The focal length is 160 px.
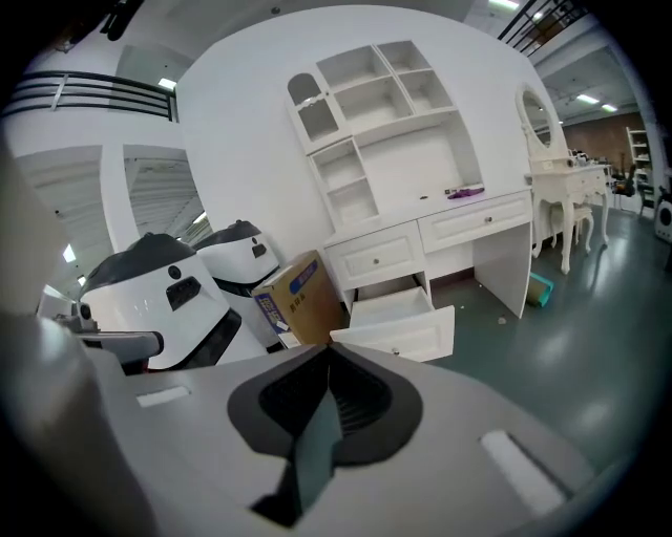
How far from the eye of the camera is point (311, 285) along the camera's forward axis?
988 mm

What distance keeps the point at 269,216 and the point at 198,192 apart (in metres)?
1.039

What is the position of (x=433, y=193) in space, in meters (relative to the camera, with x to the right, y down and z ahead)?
(0.710, -0.520, 0.966)

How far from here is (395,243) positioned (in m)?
0.594

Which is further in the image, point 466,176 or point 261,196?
point 261,196

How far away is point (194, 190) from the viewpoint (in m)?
2.530

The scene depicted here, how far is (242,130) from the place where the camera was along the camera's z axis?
3.391ft

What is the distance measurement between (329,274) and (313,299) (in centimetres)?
40.9

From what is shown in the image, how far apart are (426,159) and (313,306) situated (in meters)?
1.267

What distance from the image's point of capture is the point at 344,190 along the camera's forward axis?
1.054m

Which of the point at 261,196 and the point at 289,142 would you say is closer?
the point at 289,142

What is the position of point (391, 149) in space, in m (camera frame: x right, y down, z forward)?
(0.403, -0.821, 0.930)

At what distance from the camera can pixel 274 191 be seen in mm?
1183

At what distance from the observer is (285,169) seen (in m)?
1.101

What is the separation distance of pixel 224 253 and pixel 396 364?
40.10 inches

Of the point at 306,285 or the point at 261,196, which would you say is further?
the point at 261,196

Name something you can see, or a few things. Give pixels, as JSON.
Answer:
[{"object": "drawer", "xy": [405, 317]}]

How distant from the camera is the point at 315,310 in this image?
0.956 m
